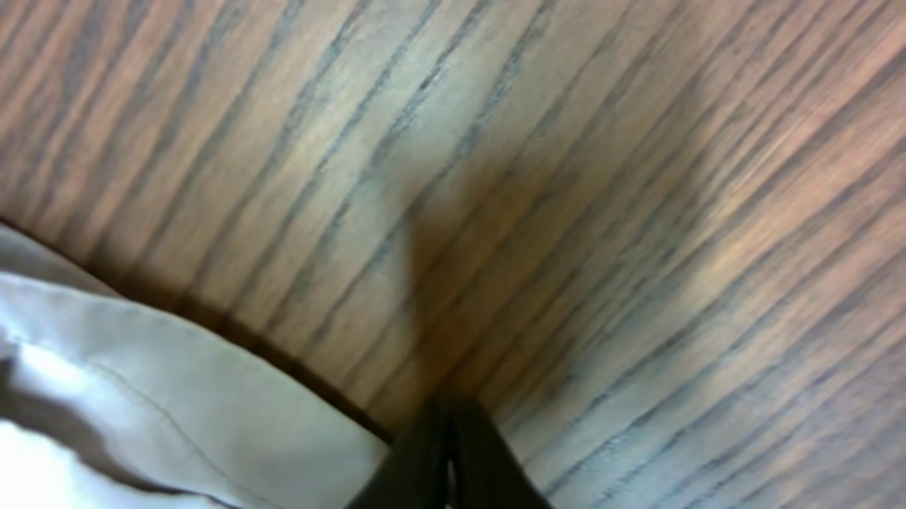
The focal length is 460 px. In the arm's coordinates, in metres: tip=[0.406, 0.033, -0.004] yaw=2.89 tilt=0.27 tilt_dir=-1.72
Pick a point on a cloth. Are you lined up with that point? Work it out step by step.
Cloth: pixel (156, 422)
Spot straight below the gripper: (448, 414)
Error right in the image ≈ -0.062 m
Error up in the image ≈ -0.001 m
Image right, in the arm's axes = (cos(yaw), sin(yaw)) = (cos(2.89), sin(2.89)) = (-0.969, 0.249)
Image up, in the arm's axes = (-sin(yaw), cos(yaw)) = (-0.249, -0.969)
Move = error right × image right + error up × image up = -0.062 × (-0.969, 0.249) + (-0.001) × (-0.249, -0.969) = (0.060, -0.014) m
Target = tip + move = (0.406, 0.033) + (0.060, -0.014) = (0.466, 0.019) m
Length of the move = √(0.060² + (-0.014)²) = 0.062 m
Lined up (within 0.02 m)? 0.062 ≥ 0.02, so no
